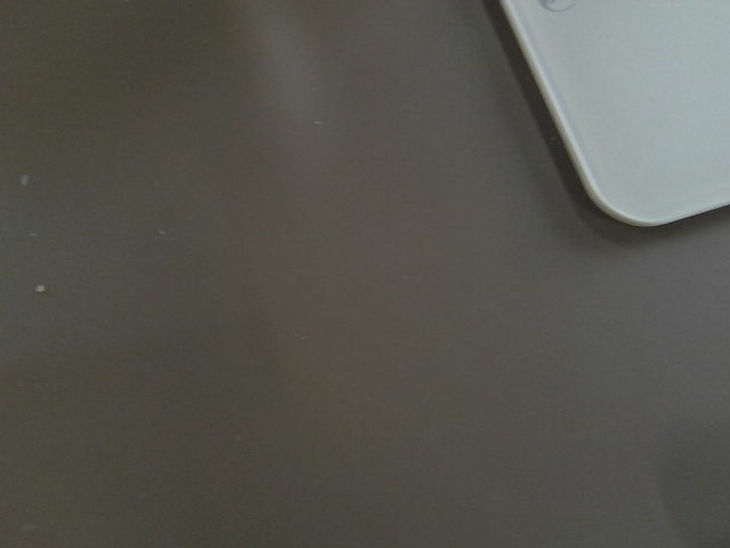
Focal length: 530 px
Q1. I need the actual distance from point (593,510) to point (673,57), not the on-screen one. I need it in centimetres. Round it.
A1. 29 cm.

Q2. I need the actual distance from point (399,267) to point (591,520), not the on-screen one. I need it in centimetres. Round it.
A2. 17 cm.

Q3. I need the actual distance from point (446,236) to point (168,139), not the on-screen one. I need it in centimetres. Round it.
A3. 19 cm.

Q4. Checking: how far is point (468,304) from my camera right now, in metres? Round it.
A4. 0.31 m.

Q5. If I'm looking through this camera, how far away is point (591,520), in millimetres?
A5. 283 mm.

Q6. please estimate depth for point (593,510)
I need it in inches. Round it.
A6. 11 in.

